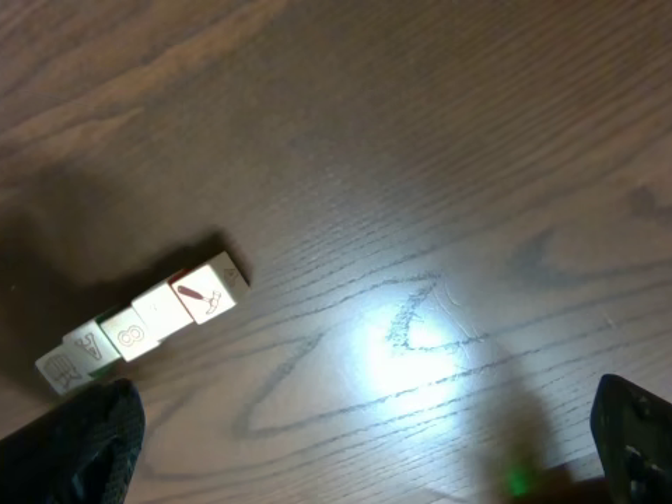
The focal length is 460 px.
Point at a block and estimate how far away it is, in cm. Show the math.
Position in the image: (125, 328)
Opposite edges: (115, 315), (143, 353)
Span in the image = √((143 − 115)² + (353 − 315)²) = 47 px
Physical span ≈ 3.0 cm
Distance = focal length × physical span ÷ span in the image = 460 × 3.0 ÷ 47 = 29.4 cm
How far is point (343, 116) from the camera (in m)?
0.267
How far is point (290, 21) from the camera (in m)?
0.255
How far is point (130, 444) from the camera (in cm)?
9.1
